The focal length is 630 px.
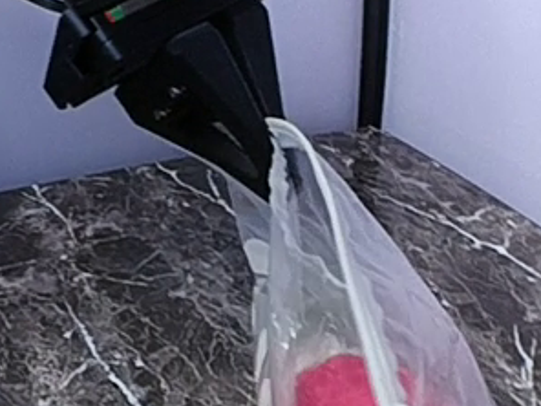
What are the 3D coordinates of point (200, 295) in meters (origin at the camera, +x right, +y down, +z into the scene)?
(-0.062, 0.082, 0.550)

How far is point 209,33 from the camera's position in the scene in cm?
22.5

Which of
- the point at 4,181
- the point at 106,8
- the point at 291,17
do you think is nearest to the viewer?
the point at 106,8

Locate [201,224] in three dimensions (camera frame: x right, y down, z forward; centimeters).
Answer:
(-7.3, 2.2, 66.6)

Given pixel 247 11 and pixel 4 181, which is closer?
pixel 247 11

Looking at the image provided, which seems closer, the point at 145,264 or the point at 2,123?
the point at 145,264

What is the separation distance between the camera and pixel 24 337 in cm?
48.1

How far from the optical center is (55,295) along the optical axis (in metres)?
0.536

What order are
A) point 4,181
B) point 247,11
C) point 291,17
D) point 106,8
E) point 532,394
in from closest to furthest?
point 106,8, point 247,11, point 532,394, point 4,181, point 291,17

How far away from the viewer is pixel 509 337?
51.4cm

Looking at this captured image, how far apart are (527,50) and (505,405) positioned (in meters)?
0.437

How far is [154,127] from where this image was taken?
0.865ft

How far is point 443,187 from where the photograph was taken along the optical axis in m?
0.771

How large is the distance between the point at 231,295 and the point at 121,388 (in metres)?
0.147

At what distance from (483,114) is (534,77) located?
103 mm

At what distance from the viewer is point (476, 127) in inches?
31.67

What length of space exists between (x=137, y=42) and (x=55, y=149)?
2.035 ft

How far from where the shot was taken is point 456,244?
25.55 inches

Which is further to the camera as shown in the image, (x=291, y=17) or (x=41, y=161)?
(x=291, y=17)

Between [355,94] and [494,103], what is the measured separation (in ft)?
0.899

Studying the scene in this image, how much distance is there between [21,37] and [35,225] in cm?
24.1

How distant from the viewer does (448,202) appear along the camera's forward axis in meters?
0.735

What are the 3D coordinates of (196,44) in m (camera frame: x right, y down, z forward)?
(-0.026, -0.057, 0.222)
